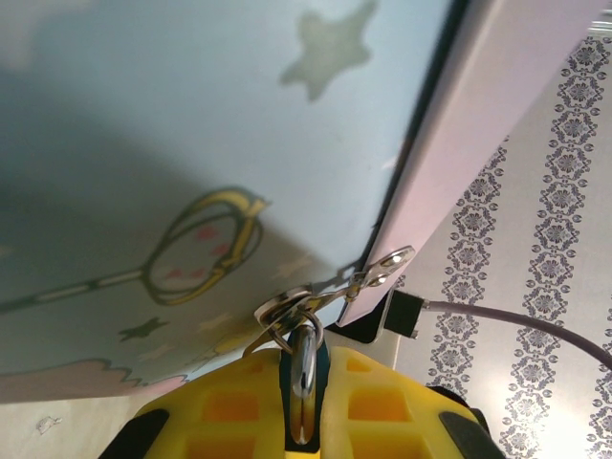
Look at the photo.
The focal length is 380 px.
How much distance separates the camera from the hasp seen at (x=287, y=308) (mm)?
About 84mm
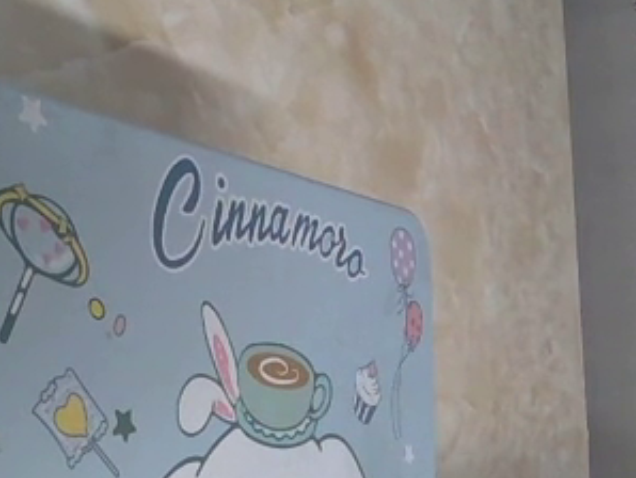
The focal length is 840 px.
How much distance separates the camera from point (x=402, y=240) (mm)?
About 248mm
